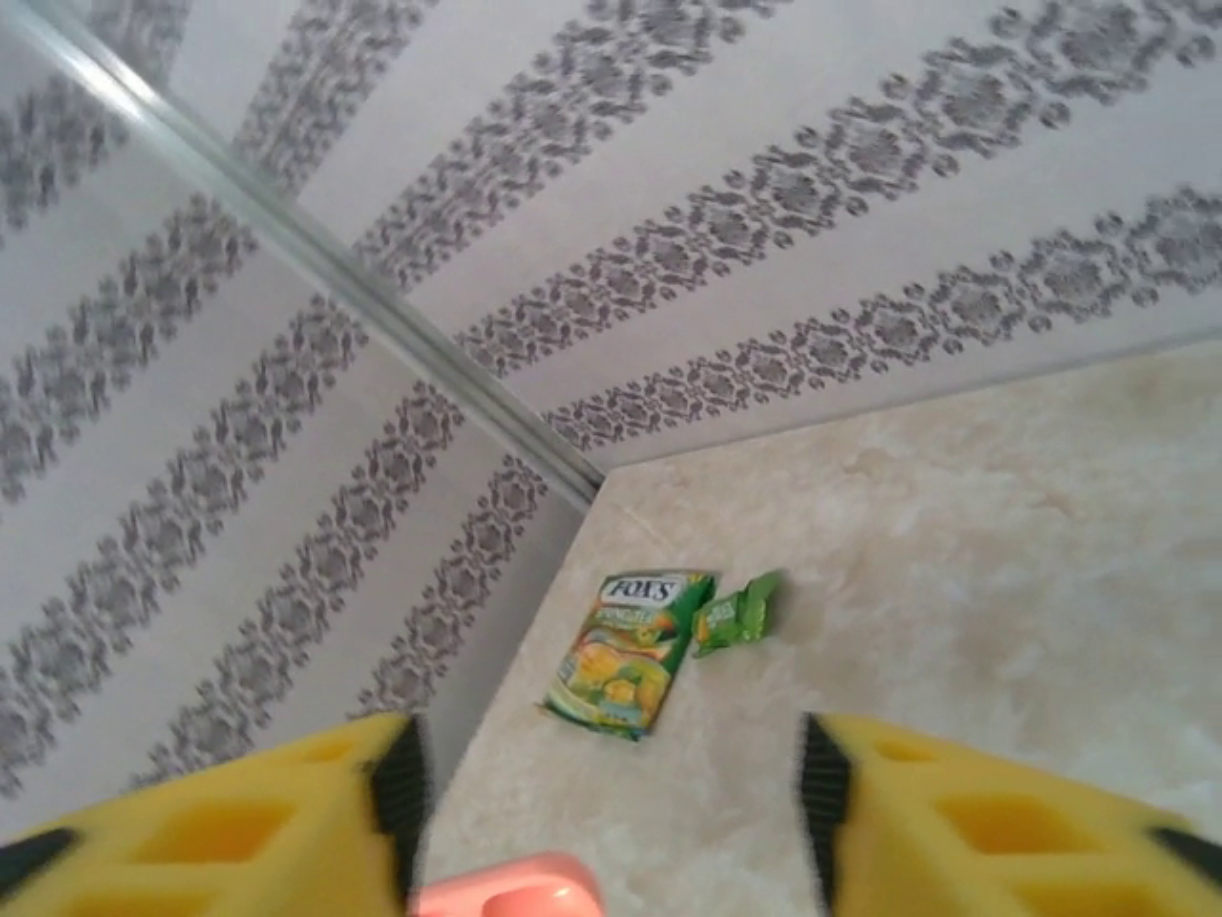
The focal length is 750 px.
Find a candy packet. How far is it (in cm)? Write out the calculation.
Pixel: (613, 679)
Edges: (590, 728), (662, 570)
Size in the image = √((662 - 590)² + (728 - 570)²) = 174 px
Real size ≈ 14.7 cm
Distance from the camera = focal length × real size / size in the image = 750 × 14.7 / 174 = 63.4 cm
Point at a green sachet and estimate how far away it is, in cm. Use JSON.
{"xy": [732, 619], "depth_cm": 55.7}
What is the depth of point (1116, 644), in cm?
37.6
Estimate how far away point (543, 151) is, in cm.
55.6
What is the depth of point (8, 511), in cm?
58.5
